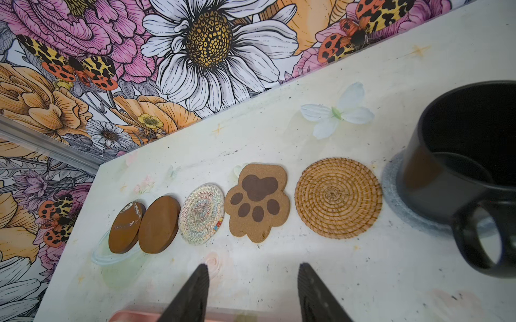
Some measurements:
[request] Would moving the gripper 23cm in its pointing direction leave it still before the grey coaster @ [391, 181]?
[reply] no
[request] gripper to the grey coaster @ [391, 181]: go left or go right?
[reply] right
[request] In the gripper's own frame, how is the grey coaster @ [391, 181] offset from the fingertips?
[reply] 17.1cm right, then 2.2cm down, then 12.7cm forward
